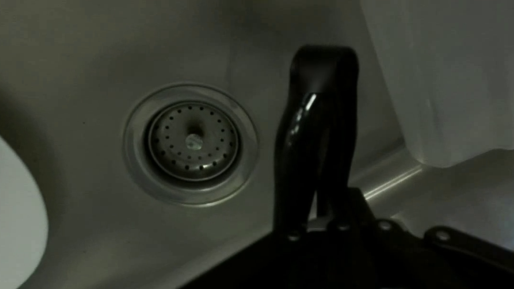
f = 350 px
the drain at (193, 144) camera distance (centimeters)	32
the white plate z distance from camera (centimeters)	29
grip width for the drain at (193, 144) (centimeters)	8
